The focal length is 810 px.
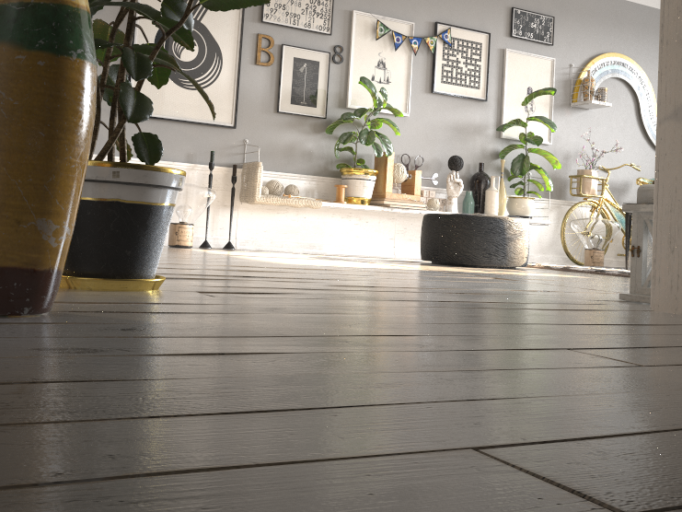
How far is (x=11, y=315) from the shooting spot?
131 cm

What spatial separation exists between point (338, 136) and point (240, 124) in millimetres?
824

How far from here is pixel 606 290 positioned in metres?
3.33

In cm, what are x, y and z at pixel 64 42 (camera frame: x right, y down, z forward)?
(-44, -34, 128)

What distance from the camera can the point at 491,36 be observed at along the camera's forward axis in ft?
23.1

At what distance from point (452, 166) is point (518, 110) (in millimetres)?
1013

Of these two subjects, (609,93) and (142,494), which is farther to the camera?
(609,93)

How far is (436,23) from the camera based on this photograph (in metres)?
6.72

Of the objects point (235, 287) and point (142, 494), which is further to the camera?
point (235, 287)

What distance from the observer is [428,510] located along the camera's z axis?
520 mm

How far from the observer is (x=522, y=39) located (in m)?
7.18

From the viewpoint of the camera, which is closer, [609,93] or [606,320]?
[606,320]

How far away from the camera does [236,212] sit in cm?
601

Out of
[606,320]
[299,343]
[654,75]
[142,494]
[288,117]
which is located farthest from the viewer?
[654,75]

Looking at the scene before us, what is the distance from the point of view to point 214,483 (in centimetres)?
54

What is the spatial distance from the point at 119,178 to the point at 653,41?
292 inches

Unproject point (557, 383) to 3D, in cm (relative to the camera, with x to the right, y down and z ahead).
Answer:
(26, 15, 101)

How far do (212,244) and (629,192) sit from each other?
14.1 feet

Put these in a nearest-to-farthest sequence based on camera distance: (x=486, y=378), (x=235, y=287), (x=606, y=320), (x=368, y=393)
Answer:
(x=368, y=393)
(x=486, y=378)
(x=606, y=320)
(x=235, y=287)

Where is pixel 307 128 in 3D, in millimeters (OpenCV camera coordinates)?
(-257, -987, 6245)

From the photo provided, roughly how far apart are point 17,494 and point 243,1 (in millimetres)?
1692

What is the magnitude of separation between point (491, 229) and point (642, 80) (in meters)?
3.69

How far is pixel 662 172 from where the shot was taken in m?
2.33
